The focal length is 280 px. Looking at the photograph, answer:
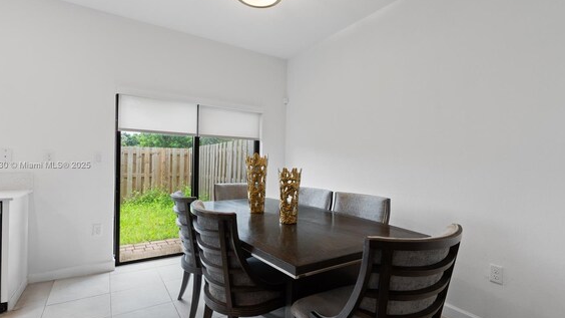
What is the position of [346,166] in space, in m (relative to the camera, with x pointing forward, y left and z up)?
(3.20, -0.73, -0.08)

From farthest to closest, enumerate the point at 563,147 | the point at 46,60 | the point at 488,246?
the point at 46,60 > the point at 488,246 > the point at 563,147

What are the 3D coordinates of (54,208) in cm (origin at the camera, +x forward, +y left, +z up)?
(269, 222, -48)

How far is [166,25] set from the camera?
10.5 feet

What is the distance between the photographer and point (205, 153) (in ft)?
12.0

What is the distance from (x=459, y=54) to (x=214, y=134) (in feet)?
9.02

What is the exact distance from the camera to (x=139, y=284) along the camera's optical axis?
8.58 feet

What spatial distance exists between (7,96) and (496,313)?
4365 millimetres

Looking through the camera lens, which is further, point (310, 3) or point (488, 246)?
point (310, 3)

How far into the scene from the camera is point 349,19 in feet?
9.95

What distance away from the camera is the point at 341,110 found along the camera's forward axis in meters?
3.30

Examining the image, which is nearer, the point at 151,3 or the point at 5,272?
the point at 5,272

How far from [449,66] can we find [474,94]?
32 centimetres

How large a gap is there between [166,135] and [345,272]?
8.65 ft

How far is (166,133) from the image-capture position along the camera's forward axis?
130 inches

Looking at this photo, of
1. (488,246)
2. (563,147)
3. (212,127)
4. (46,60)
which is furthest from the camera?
(212,127)

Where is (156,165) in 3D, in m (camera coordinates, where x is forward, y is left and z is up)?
(3.35, 1.52, -0.08)

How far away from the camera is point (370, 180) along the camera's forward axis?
9.49 feet

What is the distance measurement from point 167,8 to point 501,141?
317cm

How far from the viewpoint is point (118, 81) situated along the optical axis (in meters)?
2.98

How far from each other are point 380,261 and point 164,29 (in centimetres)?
341

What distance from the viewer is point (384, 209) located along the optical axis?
6.91ft

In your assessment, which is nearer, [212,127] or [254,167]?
[254,167]
